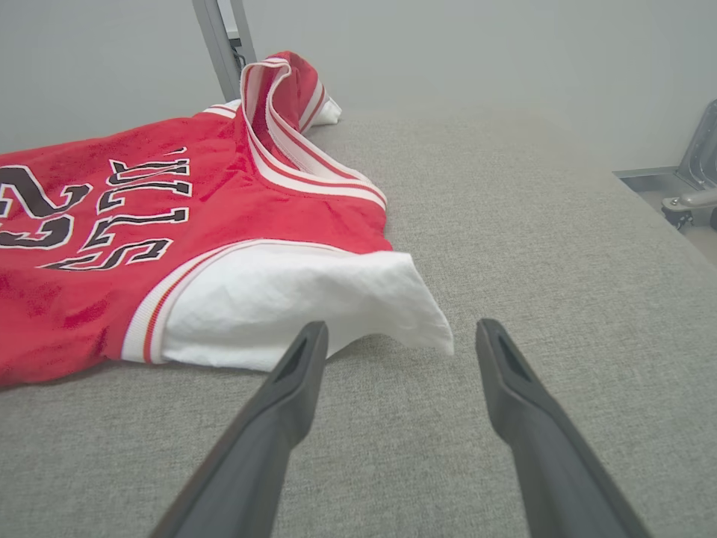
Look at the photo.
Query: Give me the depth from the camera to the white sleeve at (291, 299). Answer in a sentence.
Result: The estimated depth of the white sleeve at (291, 299) from the camera is 14.6cm.
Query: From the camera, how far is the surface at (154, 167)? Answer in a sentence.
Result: Relative to the camera, the surface at (154, 167) sits at a depth of 28.8cm.
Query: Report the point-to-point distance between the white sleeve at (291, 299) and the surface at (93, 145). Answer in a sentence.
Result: The surface at (93, 145) lies at a distance from the white sleeve at (291, 299) of about 26.8cm.
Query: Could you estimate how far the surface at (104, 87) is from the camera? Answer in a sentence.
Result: The distance from the camera to the surface at (104, 87) is 65.3cm.
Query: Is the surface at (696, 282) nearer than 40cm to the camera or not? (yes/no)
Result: yes
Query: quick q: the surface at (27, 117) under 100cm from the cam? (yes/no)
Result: yes
